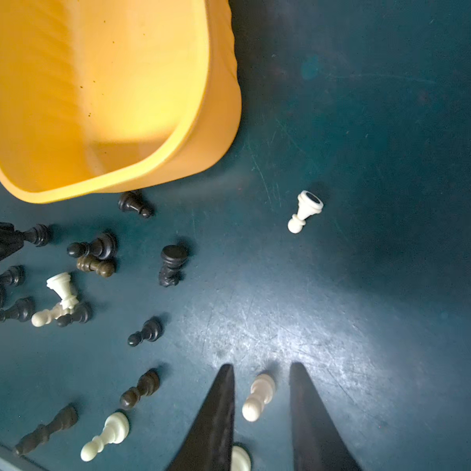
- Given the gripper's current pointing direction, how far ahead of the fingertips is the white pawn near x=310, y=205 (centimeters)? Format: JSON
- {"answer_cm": 8.4}
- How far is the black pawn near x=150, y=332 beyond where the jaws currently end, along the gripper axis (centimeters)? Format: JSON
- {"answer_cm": 8.7}
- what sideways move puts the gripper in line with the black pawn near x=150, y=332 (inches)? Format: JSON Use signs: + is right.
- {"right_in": -3.1}
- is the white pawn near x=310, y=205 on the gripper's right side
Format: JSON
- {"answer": true}
